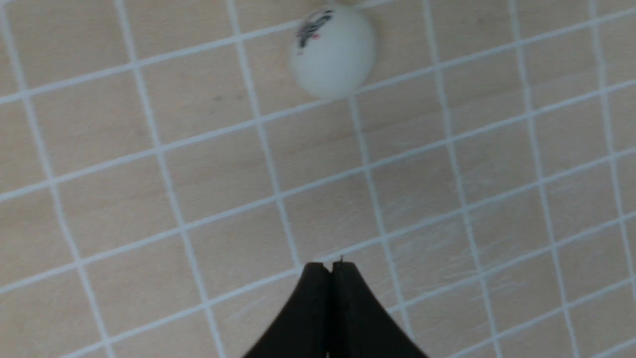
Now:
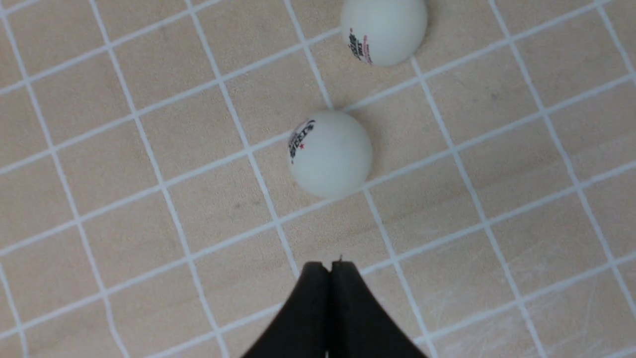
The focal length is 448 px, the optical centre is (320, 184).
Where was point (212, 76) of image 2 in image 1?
out of view
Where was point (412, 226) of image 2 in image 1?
[388, 137]
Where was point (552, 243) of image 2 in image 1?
[500, 162]
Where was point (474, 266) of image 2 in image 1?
[435, 178]
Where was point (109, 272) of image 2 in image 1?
[61, 157]
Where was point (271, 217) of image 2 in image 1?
[252, 114]
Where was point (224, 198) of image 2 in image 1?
[202, 88]
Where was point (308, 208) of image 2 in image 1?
[291, 108]
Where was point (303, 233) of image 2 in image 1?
[285, 134]
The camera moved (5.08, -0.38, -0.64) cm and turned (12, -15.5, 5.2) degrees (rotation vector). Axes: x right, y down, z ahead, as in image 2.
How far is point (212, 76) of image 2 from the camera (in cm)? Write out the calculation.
Same point in image 1: out of view, so can't triangulate
Depth: about 23.2 cm
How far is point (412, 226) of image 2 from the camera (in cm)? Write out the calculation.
Same point in image 1: (388, 137)
Lens distortion: small
Corrected for the turn = (388, 137) rotated by (-12, 15.5, -5.2) degrees = (520, 219)
Shift in x = 520 - 412 = 108 px
Pixels from centre = 520 - 320 = 200 px
Depth = (focal length * move right - pixels from centre * move ahead) / shift = (448 * 5.08 - 200 * (-0.64)) / 108 = (2275.84 - (-128)) / 108 = 2403.84 / 108 = 22.3 cm
